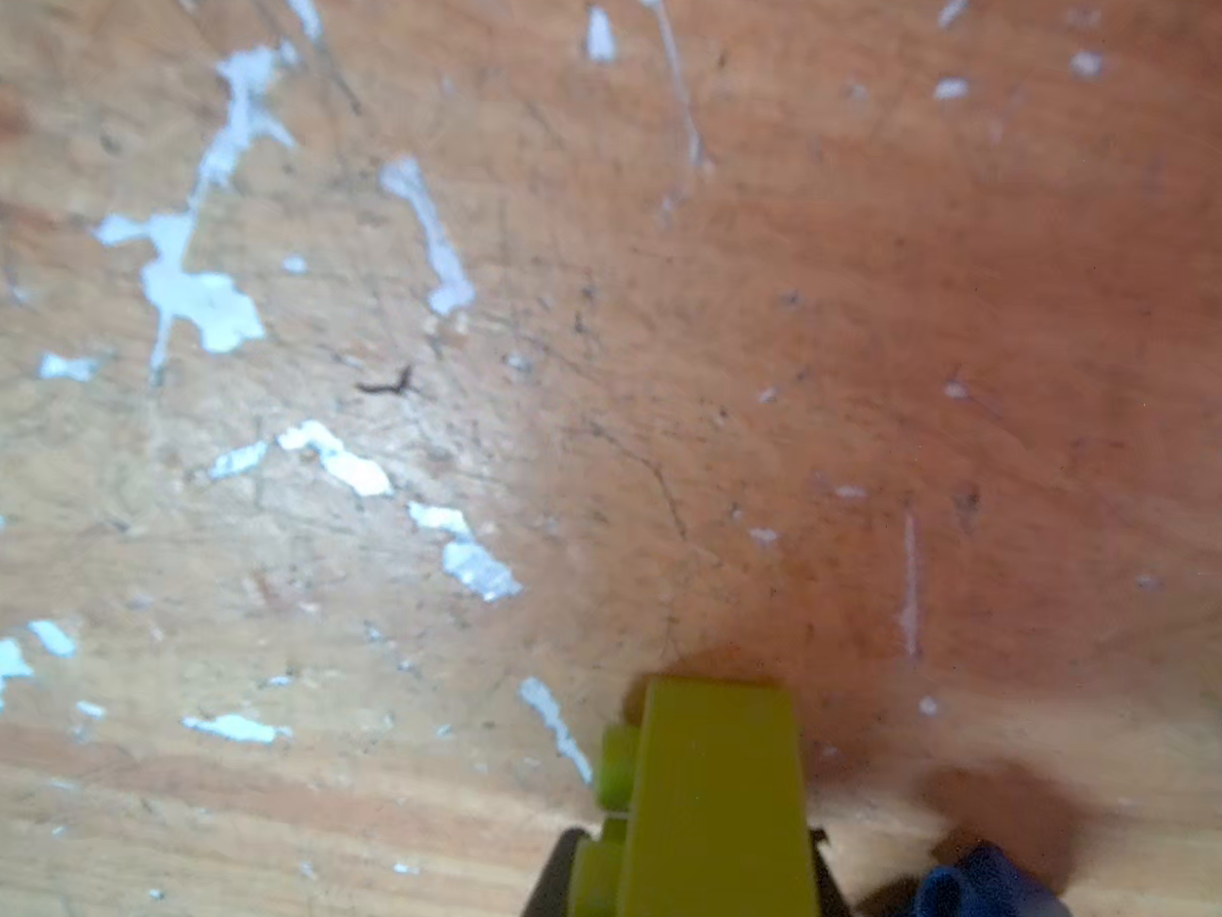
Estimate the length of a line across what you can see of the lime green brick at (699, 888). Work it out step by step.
Real span ~ 2.7 cm
Edge pixels: (568, 888), (816, 888)
Span in the image = 816 - 568 = 248 px
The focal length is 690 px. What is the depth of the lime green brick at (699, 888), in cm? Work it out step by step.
Depth = focal length * real span / span in the image = 690 * 2.7 / 248 = 7.5 cm
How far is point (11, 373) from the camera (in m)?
0.078
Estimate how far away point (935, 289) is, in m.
0.075
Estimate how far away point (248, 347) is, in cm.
7.7
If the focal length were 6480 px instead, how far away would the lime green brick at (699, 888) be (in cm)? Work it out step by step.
Depth = focal length * real span / span in the image = 6480 * 2.7 / 248 = 70.5 cm
